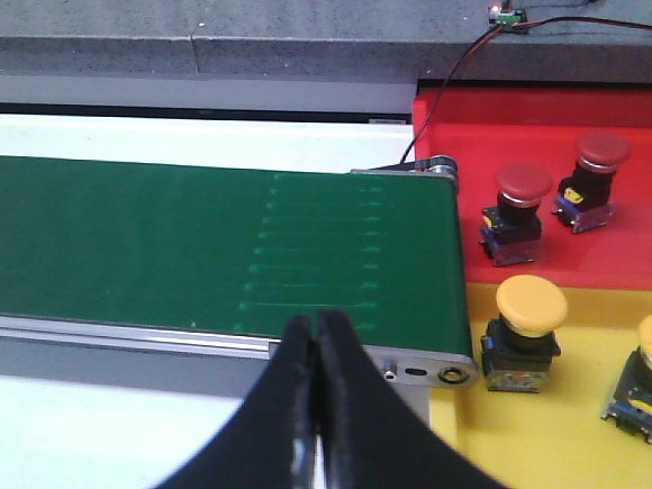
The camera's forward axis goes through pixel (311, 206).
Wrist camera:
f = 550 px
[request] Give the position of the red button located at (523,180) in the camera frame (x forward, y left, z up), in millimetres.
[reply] [387, -147, 18]
